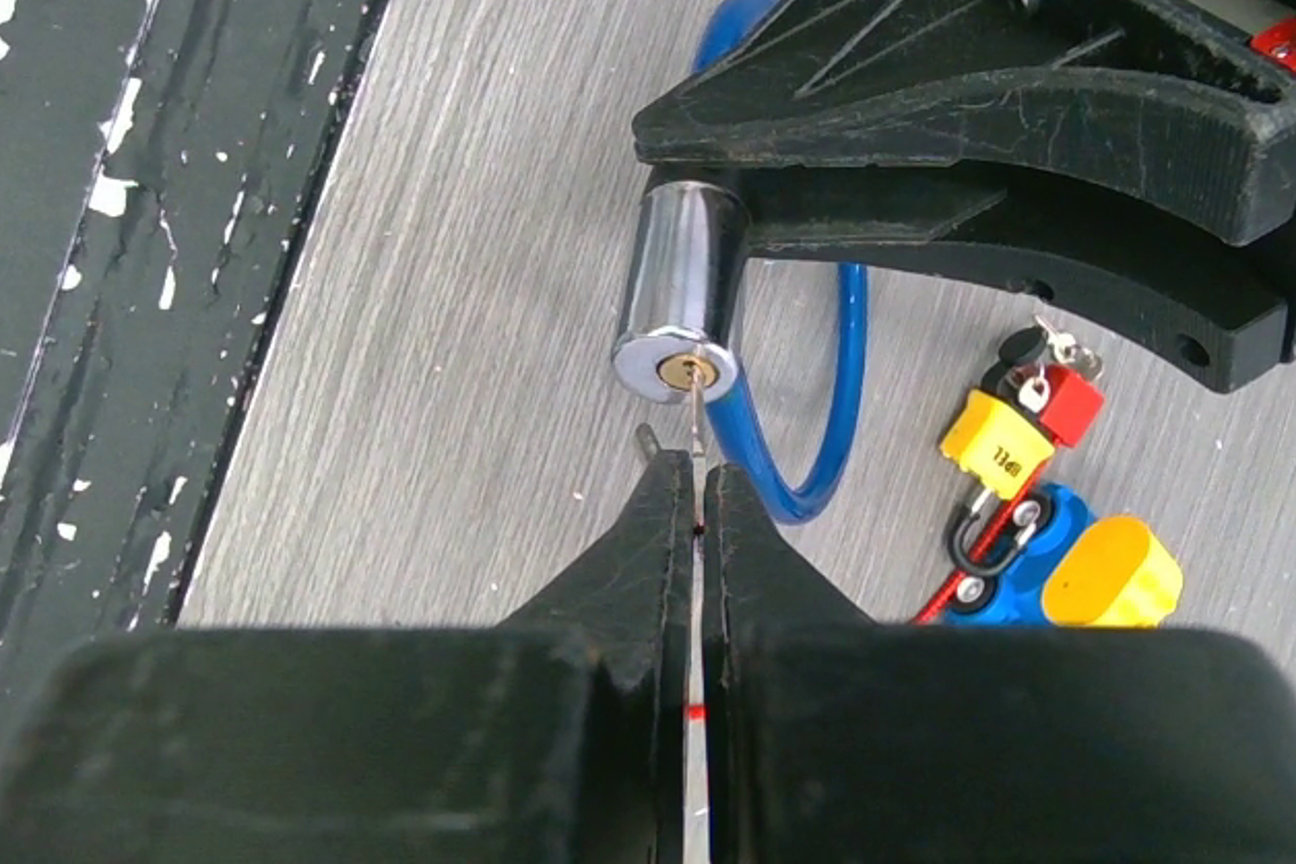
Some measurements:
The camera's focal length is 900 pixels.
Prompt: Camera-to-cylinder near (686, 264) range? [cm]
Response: About 17.0 cm

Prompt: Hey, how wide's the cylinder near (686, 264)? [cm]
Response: About 2.2 cm

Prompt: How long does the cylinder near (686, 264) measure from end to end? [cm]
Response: About 4.6 cm

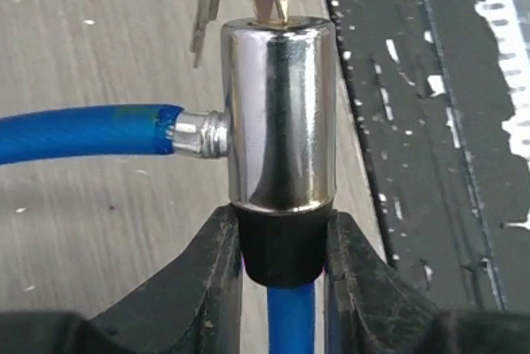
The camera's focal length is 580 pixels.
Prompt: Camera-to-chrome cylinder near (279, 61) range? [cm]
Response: About 11.4 cm

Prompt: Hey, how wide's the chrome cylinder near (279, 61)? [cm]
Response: About 2.2 cm

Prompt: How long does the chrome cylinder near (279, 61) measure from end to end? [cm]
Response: About 3.8 cm

